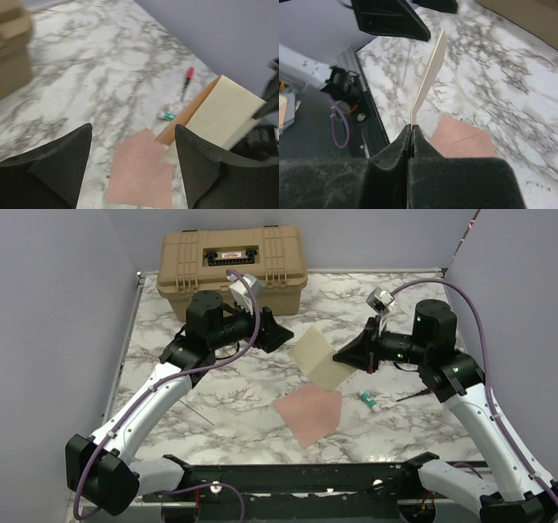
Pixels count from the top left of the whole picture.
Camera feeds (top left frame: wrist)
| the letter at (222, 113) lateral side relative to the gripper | Right. |
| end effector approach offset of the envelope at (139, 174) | 6.0 cm. |
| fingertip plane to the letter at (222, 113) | 3.1 cm. |
